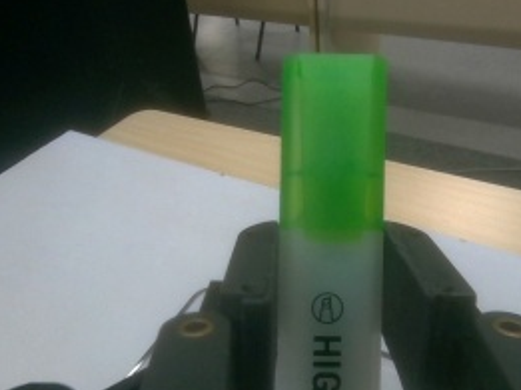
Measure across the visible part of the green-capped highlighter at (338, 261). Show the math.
Real size ~ 2.0 cm
Opposite edges: (280, 260), (382, 262)
Apparent size = sqrt((382 - 280)**2 + (262 - 260)**2) = 102 px
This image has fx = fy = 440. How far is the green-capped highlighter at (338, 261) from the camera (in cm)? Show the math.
Distance from the camera = focal length * real size / apparent size = 440 * 2.0 / 102 = 8.6 cm
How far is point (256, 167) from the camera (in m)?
0.409
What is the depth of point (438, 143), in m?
1.567
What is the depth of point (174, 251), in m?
0.308
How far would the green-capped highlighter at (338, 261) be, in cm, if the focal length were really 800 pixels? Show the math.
Distance from the camera = focal length * real size / apparent size = 800 * 2.0 / 102 = 15.7 cm
